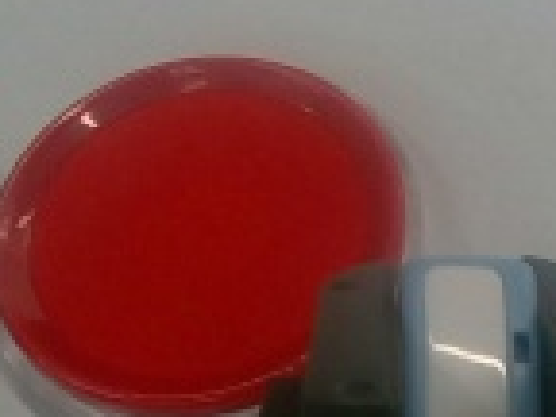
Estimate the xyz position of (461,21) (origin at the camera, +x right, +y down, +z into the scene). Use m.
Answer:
(0.043, -0.043, 0.194)

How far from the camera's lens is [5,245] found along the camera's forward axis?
15.8 cm

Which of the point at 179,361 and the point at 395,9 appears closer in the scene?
the point at 179,361

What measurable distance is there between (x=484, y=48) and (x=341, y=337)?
122 millimetres

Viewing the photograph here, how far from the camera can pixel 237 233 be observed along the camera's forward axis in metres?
0.154

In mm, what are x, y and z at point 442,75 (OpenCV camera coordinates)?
(37, -29, 186)

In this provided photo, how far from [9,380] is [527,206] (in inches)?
4.08

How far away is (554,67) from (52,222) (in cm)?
10.9

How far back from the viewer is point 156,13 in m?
0.208

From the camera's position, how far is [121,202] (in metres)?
0.161

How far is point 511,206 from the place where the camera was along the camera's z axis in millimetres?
164

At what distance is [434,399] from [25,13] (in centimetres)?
16.4

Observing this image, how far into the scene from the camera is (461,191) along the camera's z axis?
167 mm

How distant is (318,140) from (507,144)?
0.041 m

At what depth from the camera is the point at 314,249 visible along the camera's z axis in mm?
150

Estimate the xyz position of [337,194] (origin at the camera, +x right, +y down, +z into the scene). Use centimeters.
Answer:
(1.2, -0.2, 15.5)

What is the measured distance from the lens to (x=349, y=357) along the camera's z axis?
0.081m

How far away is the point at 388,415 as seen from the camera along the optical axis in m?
0.072
